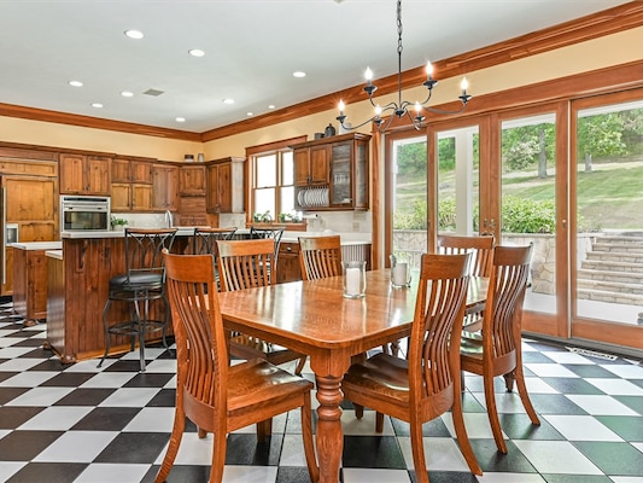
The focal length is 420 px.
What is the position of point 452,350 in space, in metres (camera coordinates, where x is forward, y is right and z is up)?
(1.84, 0.57, -0.48)

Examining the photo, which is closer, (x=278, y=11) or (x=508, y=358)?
(x=508, y=358)

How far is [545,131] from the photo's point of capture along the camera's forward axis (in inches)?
156

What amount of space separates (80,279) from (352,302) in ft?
8.30

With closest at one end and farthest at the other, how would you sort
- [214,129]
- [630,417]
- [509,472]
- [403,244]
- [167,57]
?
[509,472], [630,417], [167,57], [403,244], [214,129]

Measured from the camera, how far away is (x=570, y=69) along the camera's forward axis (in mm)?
3709

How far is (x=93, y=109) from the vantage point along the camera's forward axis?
241 inches

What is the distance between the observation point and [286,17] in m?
3.40

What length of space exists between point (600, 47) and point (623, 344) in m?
2.47

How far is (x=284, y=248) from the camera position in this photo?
5.38m

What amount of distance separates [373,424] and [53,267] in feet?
9.91

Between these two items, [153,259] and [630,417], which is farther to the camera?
[153,259]

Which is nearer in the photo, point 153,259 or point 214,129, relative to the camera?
point 153,259

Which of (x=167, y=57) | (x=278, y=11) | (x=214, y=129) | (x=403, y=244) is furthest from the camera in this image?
(x=214, y=129)

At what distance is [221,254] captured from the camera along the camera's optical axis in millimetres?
2546

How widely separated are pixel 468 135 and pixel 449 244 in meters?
1.70

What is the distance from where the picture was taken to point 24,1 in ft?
10.1

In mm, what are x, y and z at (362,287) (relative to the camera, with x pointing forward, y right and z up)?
(2399, 232, -266)

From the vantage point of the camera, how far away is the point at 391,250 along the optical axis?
5139mm

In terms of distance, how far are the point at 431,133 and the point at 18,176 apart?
5.59 m

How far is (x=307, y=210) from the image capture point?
589cm

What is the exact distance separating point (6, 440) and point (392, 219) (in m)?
4.16

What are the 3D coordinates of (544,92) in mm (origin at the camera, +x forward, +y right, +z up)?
(3849, 2006, 1343)
